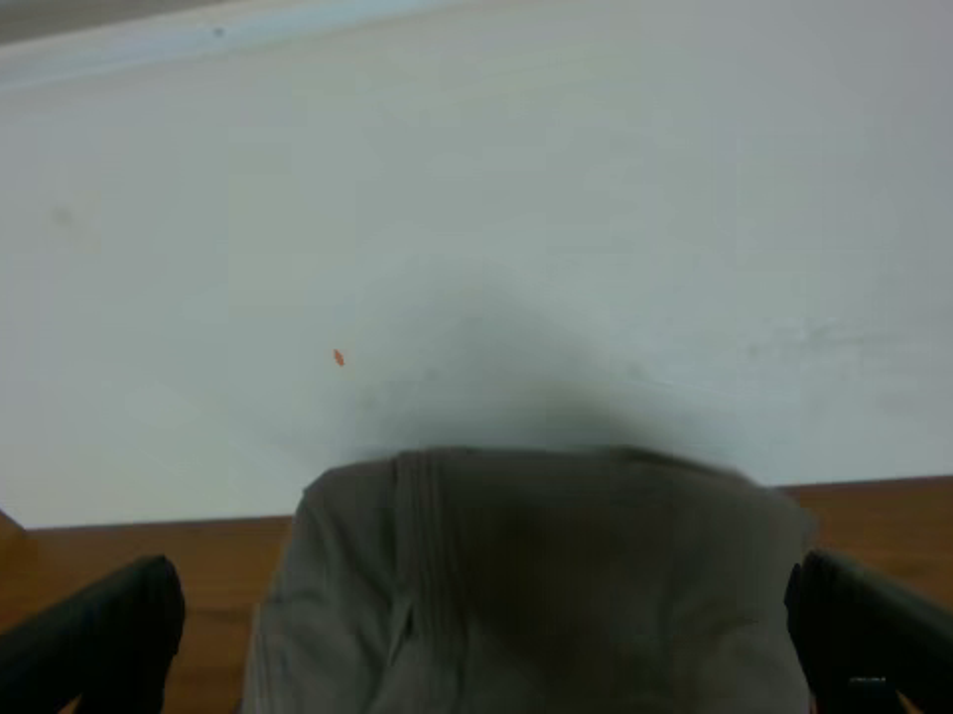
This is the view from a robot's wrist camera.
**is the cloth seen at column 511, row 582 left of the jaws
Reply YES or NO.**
NO

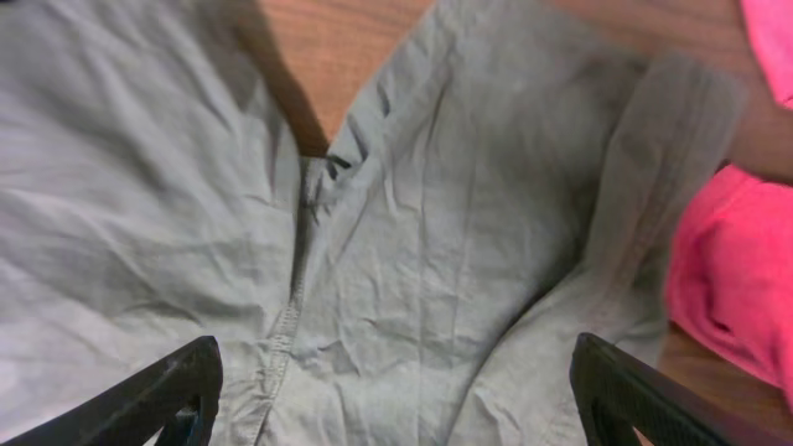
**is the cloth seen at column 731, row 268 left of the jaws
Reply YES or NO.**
NO

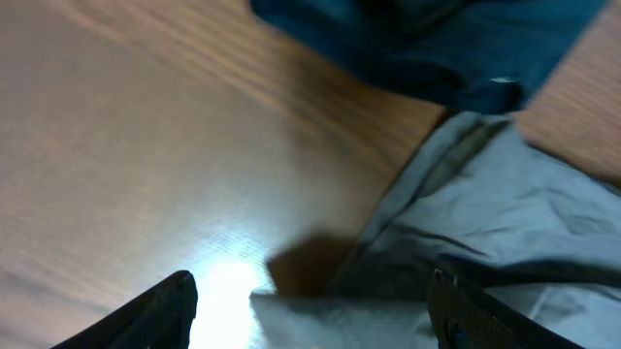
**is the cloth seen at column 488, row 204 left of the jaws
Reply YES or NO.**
NO

